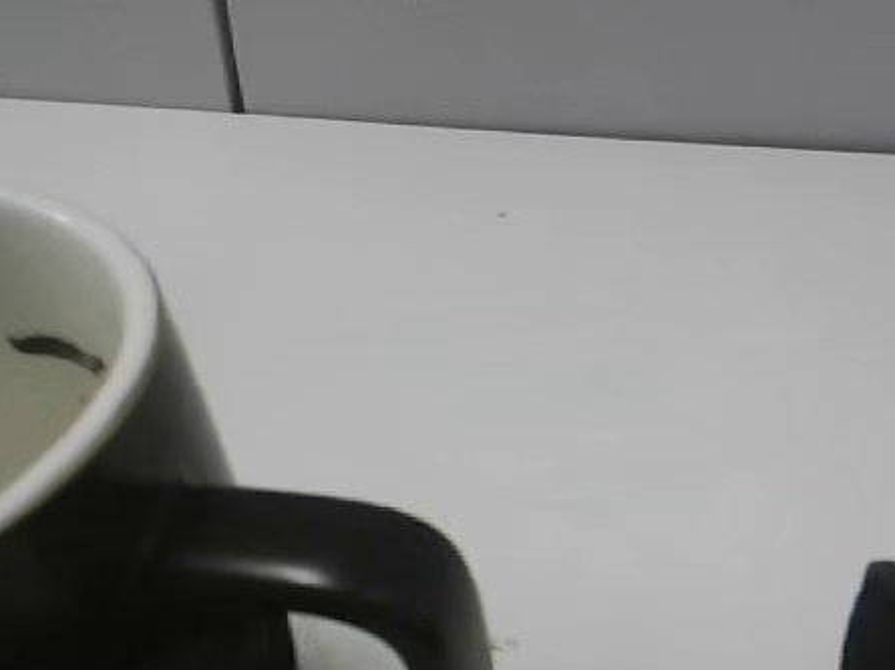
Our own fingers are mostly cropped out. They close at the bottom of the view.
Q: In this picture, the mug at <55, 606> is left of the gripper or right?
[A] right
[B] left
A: [B] left
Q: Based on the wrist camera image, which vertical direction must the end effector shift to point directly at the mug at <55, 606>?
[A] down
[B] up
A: [B] up
